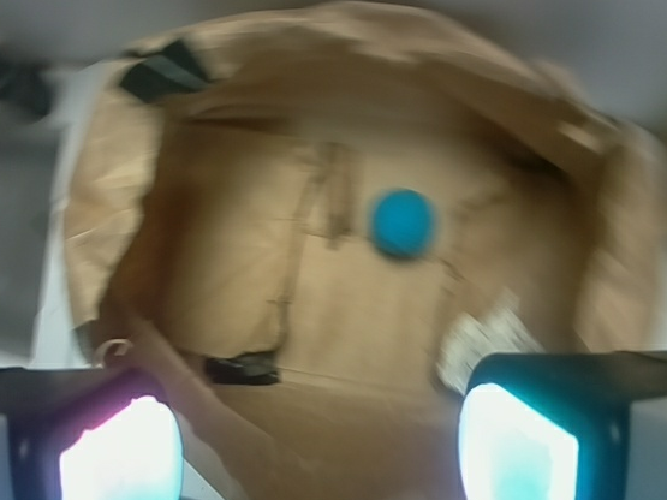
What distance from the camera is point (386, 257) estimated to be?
0.879 feet

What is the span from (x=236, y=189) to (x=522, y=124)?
17.4 cm

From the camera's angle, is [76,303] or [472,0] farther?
[472,0]

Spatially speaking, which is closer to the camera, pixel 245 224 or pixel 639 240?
pixel 639 240

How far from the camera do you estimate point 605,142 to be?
173 millimetres

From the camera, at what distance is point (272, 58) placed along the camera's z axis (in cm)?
21.3

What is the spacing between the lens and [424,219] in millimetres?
238

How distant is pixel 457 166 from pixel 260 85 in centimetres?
13.8

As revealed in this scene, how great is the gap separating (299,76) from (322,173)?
0.203ft

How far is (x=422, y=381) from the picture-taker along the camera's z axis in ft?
0.862

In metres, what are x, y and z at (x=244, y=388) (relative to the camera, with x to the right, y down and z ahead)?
(-0.057, 0.090, 0.251)

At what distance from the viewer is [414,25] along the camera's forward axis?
175mm

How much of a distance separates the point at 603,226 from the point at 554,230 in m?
0.096

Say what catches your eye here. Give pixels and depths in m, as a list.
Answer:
- white paper [478, 339]: 0.253 m
- brown paper bag [119, 210]: 0.158 m
- blue ball [403, 224]: 0.234 m

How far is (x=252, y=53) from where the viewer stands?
19.5 centimetres

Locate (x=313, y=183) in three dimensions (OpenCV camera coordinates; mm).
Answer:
(-13, -44, 264)

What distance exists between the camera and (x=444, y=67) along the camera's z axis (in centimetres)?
19.2

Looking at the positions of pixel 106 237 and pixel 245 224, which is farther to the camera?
pixel 245 224
